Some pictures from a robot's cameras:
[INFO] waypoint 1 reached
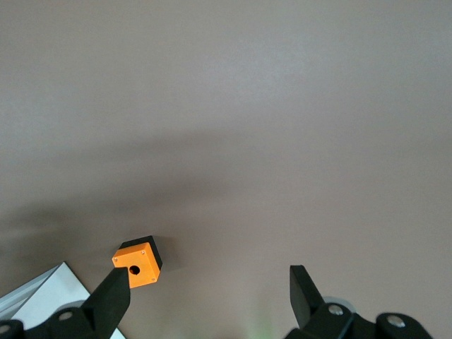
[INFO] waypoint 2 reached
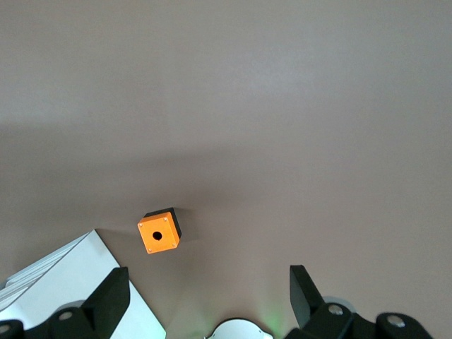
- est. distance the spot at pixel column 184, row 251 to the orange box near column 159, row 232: 103 millimetres.
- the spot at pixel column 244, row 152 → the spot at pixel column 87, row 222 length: 429 millimetres.
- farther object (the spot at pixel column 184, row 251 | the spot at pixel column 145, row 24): The spot at pixel column 184, row 251.
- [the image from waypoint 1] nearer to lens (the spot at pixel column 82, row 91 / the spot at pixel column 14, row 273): The spot at pixel column 82, row 91.
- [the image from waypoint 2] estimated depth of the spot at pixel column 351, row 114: 607 millimetres.
